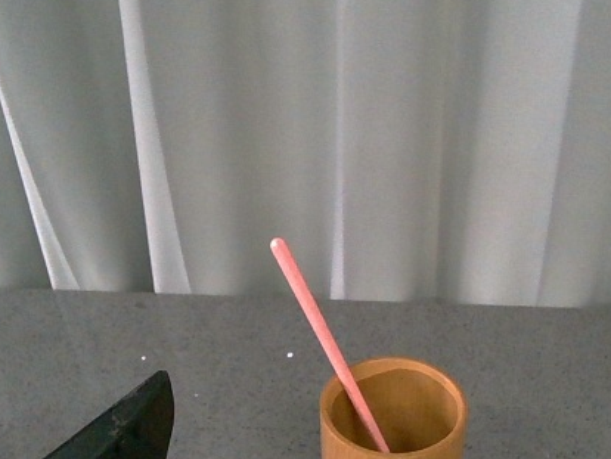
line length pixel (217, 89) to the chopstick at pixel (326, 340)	31.0cm
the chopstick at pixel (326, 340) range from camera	33.2cm
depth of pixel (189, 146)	57.8cm
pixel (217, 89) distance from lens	55.8cm
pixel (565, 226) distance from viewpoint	56.9cm
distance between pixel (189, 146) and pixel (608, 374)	44.9cm
